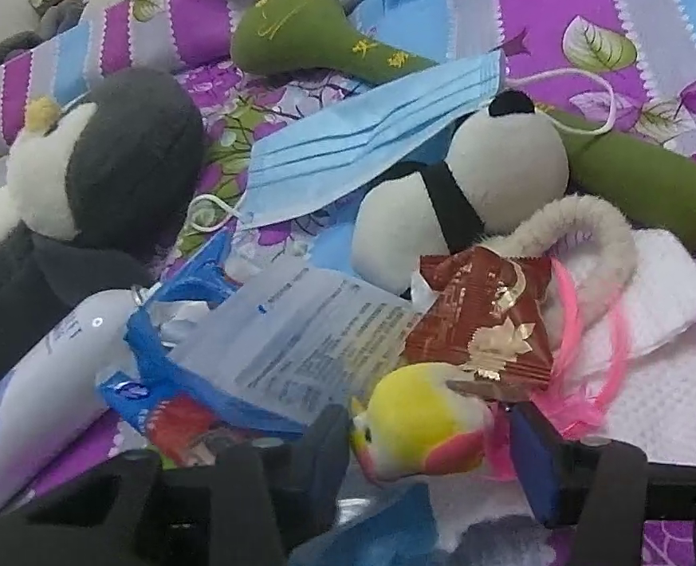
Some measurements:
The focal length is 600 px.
How far from the camera would you say the spot at (658, 367) is?
18.8 centimetres

How far from the camera would you say the spot at (310, 104) is?
40.9 centimetres

How far from the camera would you say the spot at (134, 78) is?
38.2 centimetres

How far from the camera would you say the spot at (250, 242) is?
35.3 centimetres

